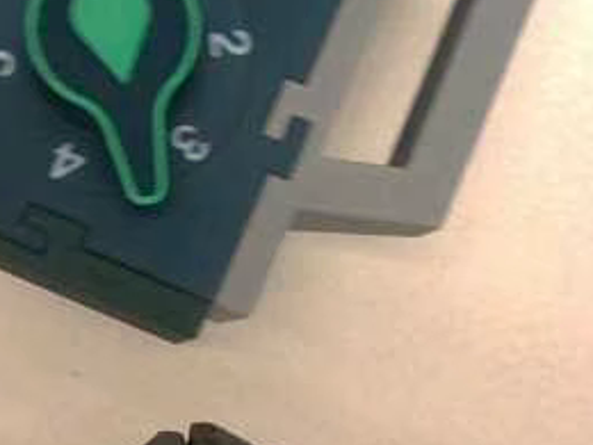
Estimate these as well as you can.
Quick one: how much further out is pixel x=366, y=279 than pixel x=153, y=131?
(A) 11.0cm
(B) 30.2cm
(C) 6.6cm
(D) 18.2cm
(A) 11.0cm
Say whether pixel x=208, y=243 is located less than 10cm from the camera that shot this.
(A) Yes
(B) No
(B) No
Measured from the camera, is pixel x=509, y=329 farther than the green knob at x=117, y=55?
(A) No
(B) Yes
(B) Yes
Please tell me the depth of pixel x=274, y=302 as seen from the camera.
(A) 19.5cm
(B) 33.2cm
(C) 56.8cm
(B) 33.2cm
